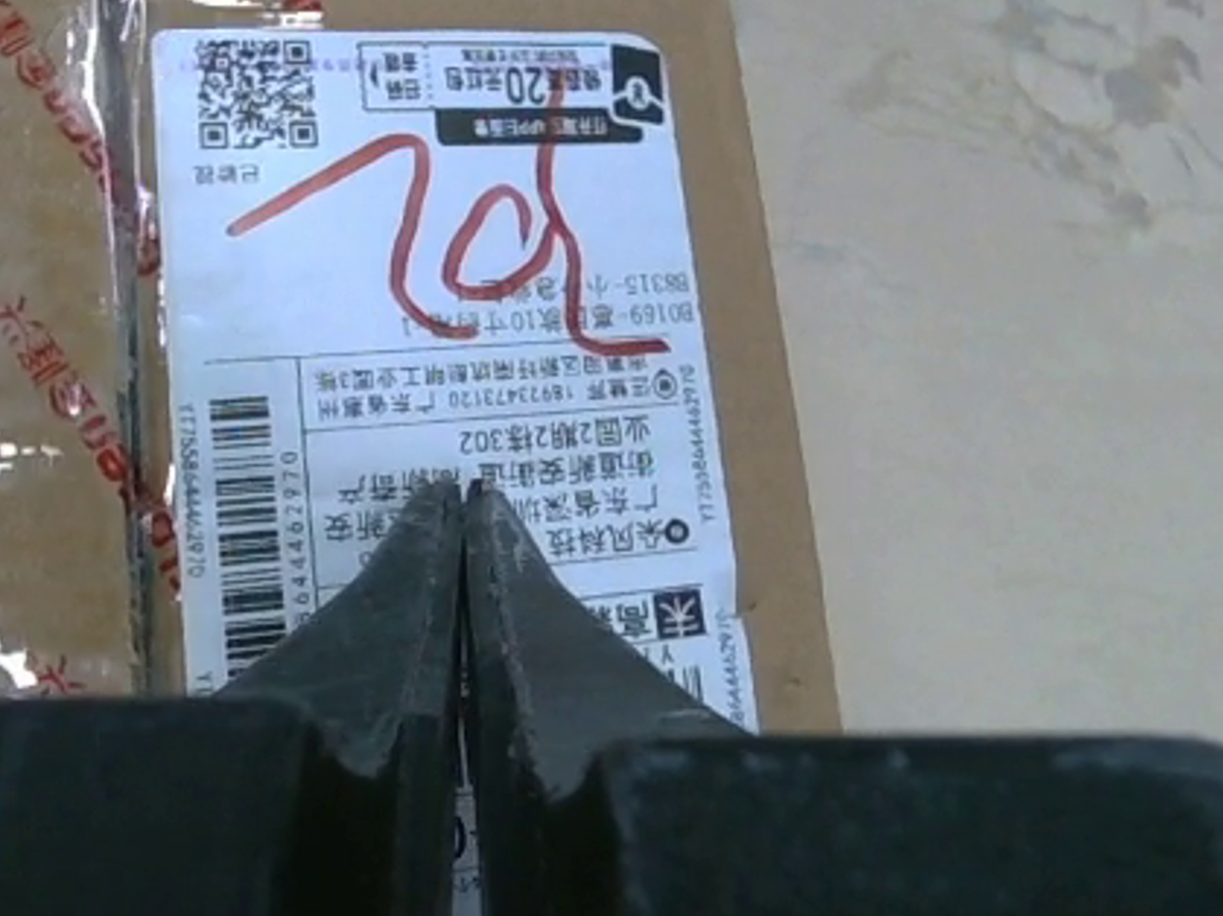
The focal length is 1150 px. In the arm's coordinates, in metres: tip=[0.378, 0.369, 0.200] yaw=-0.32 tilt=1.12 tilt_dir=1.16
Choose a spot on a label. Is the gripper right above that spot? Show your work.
Label: at (424, 269)
Going straight down, the gripper lands at: (453, 516)
Gap right in the picture ~ -0.004 m
Gap up in the picture ~ 0.034 m
Picture right, in the arm's axes = (cos(yaw), sin(yaw)) = (cos(-0.32), sin(-0.32)) = (0.949, -0.315)
Picture up, in the arm's axes = (-sin(yaw), cos(yaw)) = (0.315, 0.949)
Move = gap right * picture right + gap up * picture up = -0.004 * (0.949, -0.315) + 0.034 * (0.315, 0.949) = (0.007, 0.034) m
Goal = tip + move = (0.378, 0.369) + (0.007, 0.034) = (0.385, 0.403) m
Length of the move = sqrt(0.007**2 + 0.034**2) = 0.035 m
Lined up (within 0.02 m)? 0.035 >= 0.02, so no
